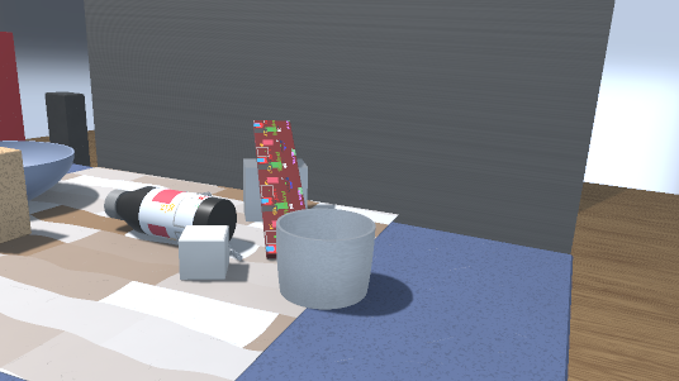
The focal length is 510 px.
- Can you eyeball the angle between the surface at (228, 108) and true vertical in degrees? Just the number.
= 0
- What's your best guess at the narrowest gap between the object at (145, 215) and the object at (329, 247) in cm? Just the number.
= 8
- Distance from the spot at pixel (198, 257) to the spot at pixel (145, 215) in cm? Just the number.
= 10
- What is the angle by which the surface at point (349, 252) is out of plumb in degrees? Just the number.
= 1
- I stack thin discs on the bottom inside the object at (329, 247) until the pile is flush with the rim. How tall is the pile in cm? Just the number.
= 5
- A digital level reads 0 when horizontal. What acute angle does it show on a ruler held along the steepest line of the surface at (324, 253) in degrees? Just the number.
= 89
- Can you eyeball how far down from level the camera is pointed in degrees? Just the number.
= 15
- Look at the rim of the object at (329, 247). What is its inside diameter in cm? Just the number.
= 7
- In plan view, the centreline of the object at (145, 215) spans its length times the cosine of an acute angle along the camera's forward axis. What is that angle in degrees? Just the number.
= 67
